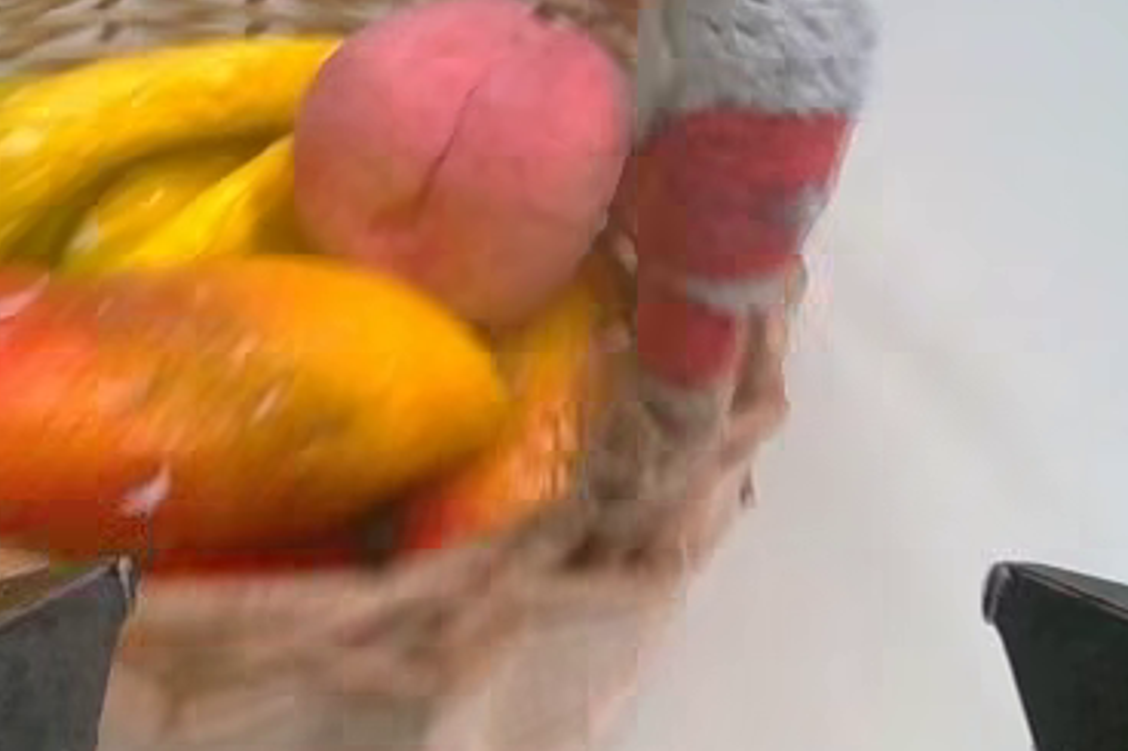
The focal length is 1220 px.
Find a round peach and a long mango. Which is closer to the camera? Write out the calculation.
Round peach: at (464, 142), depth ~ 21.8 cm
Long mango: at (154, 396), depth ~ 18.3 cm
Compare the depths: 18.3 < 21.8
Answer: long mango
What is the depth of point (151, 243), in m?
0.23
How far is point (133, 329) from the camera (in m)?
0.19
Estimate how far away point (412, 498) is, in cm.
21.2
